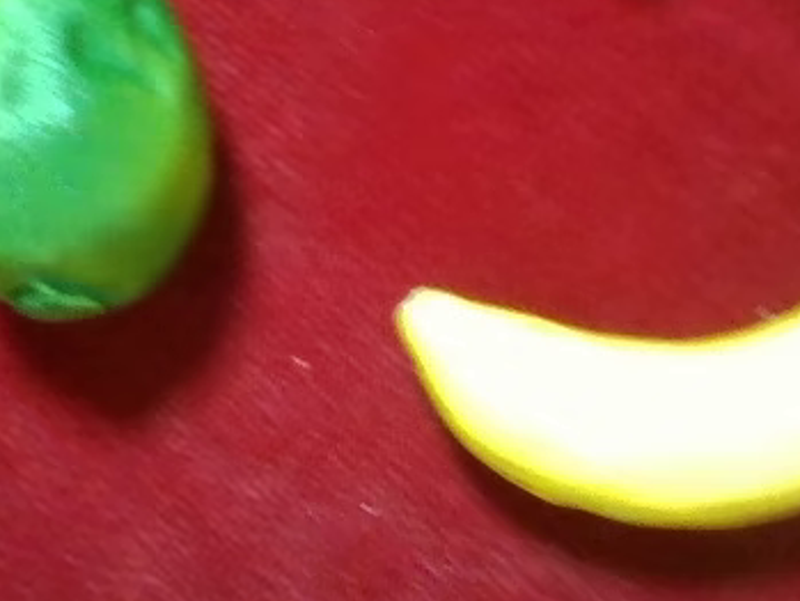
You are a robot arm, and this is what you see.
Does the TCP fall short of the lime @ 51,118 after 10 inches along its heading?
[A] Yes [B] No
B

Check the distance from my fingertips to the banana @ 757,423.
[A] 12.6 inches [B] 6.5 inches
B

Which way is the lime @ 51,118 from the fingertips, left or right, and how far?
[A] left 1.8 inches [B] right 1.8 inches
A

